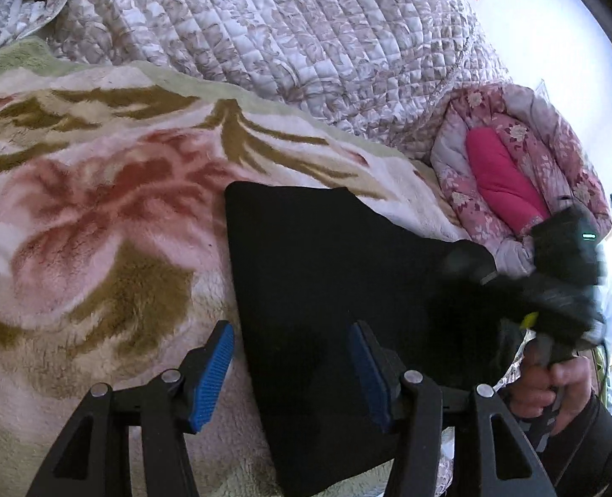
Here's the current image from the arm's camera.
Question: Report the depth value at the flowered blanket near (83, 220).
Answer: About 118 mm

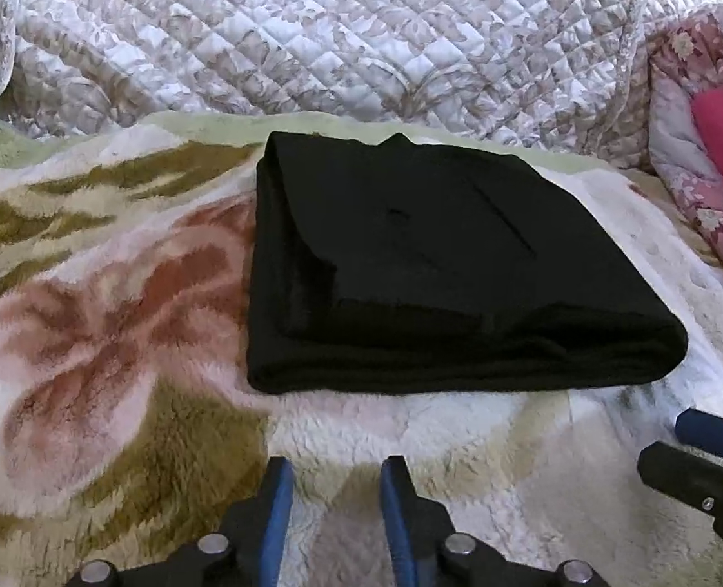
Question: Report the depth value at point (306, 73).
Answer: About 365 mm

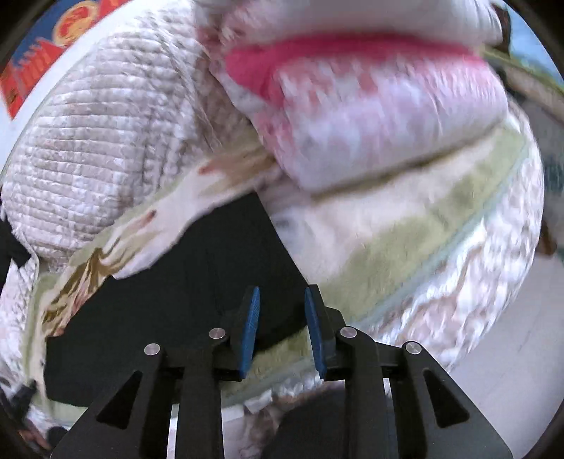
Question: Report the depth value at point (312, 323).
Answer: About 91 mm

